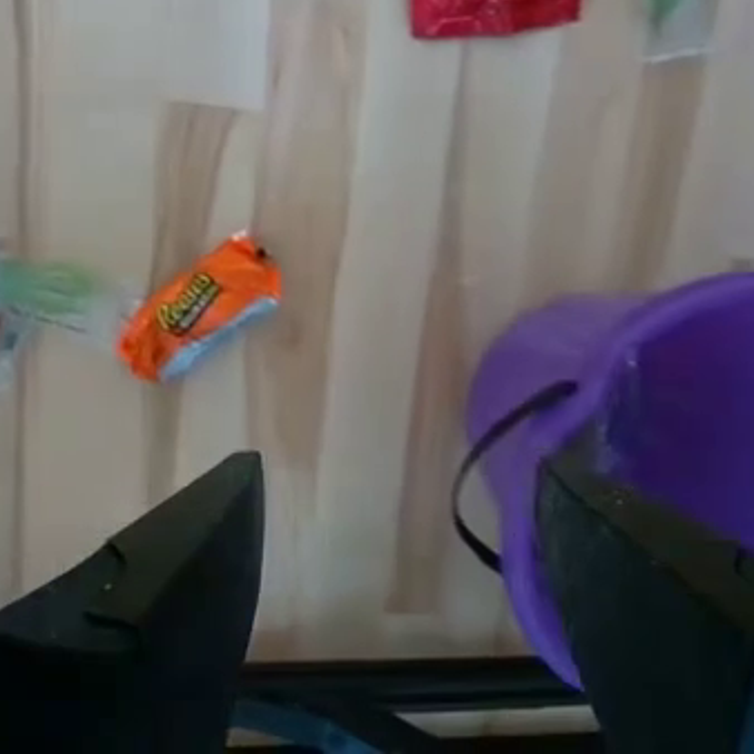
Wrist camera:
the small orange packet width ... 36 millimeters
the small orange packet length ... 78 millimeters
